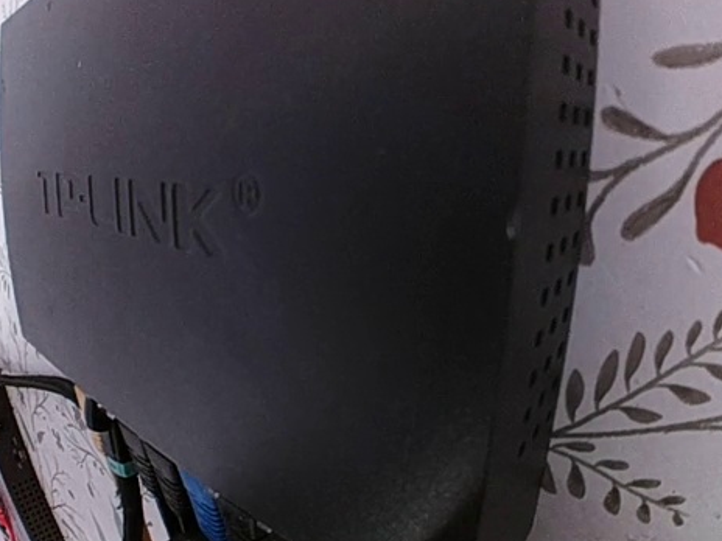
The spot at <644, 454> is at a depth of 0.06 metres.
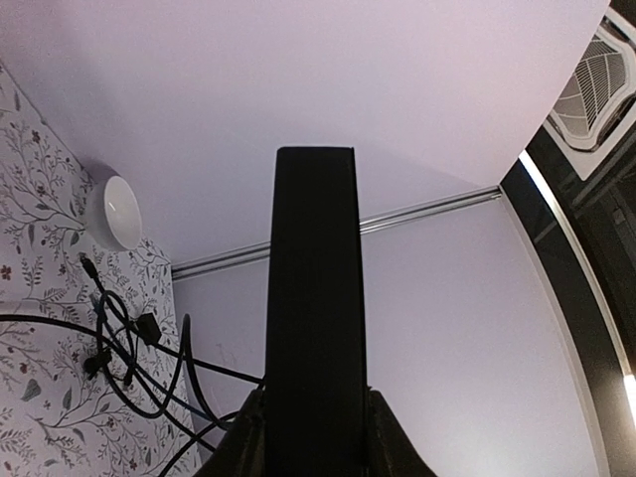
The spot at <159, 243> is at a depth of 0.72 metres.
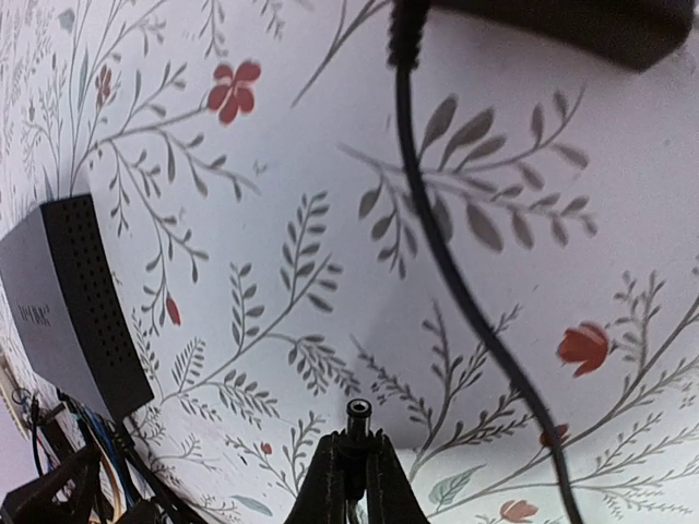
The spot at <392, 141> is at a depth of 0.07 metres.
